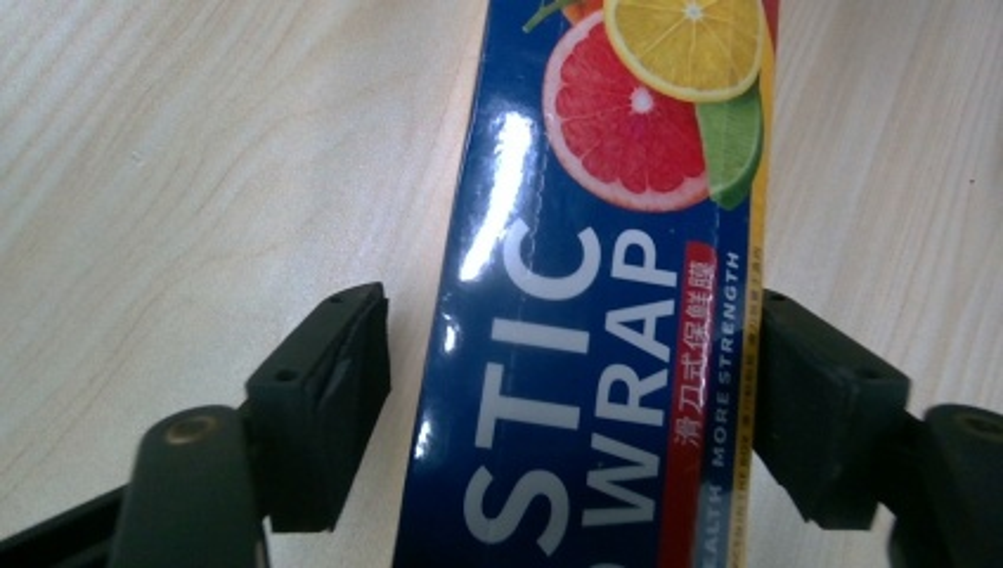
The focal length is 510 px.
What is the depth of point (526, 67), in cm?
7.7
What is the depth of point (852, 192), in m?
0.144
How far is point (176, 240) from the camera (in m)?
0.115
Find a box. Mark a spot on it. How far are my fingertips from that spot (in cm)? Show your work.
Where the fingertips would meet: at (548, 313), depth ~ 11.2 cm
Box: at (583, 443), depth ~ 6.9 cm
Forward = object depth - fingertip depth = 6.9 - 11.2 = -4.3 cm
Right of the fingertips ~ 0.1 cm
Down from the fingertips ~ 1.5 cm
Total distance = sqrt(forward**2 + right**2 + down**2) = sqrt((-4.3)**2 + 0.1**2 + 1.5**2) = 4.6 cm
